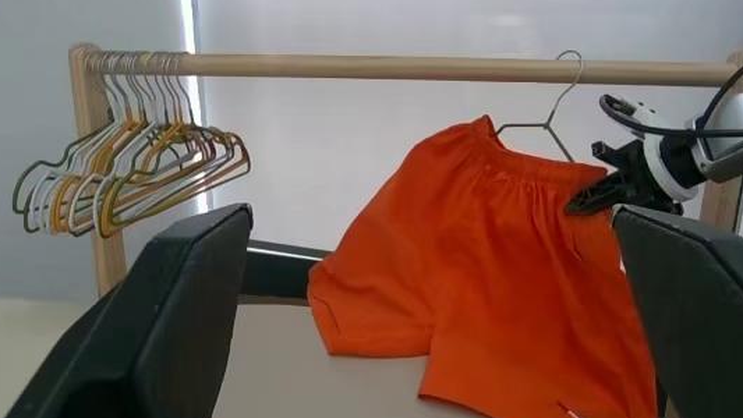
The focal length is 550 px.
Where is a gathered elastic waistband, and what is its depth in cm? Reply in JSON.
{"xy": [537, 169], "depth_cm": 62.4}
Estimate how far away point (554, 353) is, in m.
0.57
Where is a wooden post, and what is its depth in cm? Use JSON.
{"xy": [91, 103], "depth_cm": 69.0}
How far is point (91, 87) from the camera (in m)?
0.69
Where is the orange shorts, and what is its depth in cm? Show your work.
Position in the image: (466, 269)
Endpoints: (456, 403), (572, 163)
Span in pixels = √((572 - 456)² + (403 - 163)²) = 267 px
Actual span ≈ 28.4 cm
Depth = focal length · actual span / span in pixels = 550 · 28.4 / 267 = 58.5 cm
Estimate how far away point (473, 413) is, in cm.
50.9
